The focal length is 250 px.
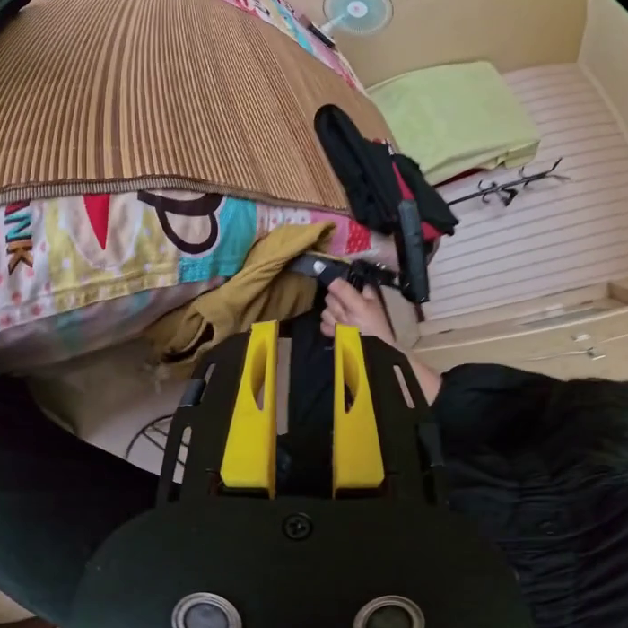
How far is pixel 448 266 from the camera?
227.9 cm

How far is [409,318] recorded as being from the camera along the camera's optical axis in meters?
2.478

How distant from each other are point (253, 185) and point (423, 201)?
552 millimetres

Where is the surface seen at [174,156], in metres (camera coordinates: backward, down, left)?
(-0.195, -0.154, 0.133)

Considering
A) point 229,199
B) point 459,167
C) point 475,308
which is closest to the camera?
point 229,199

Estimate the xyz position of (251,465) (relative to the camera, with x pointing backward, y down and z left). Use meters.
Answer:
(-0.061, 0.042, 0.017)

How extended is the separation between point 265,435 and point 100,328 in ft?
0.730

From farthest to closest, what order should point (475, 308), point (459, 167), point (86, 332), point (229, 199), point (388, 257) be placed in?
point (475, 308), point (459, 167), point (388, 257), point (229, 199), point (86, 332)

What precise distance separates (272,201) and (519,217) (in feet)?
7.985

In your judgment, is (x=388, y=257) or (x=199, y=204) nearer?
(x=199, y=204)

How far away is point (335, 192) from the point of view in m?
0.448

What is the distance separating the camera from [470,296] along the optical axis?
2211 mm

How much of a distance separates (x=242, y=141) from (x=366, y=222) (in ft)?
0.968

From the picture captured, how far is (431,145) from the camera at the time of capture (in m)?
1.590

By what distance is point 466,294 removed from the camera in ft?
7.342

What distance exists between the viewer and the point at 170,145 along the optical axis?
193mm

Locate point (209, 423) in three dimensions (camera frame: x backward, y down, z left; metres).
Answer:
(-0.071, 0.034, 0.033)

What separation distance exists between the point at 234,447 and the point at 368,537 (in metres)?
0.044

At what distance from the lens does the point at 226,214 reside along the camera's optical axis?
0.795ft

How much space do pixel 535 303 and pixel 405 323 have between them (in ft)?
4.155

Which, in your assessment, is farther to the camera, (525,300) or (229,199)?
(525,300)

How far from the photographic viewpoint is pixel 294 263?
0.314 meters

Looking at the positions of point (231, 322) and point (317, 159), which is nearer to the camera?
point (231, 322)
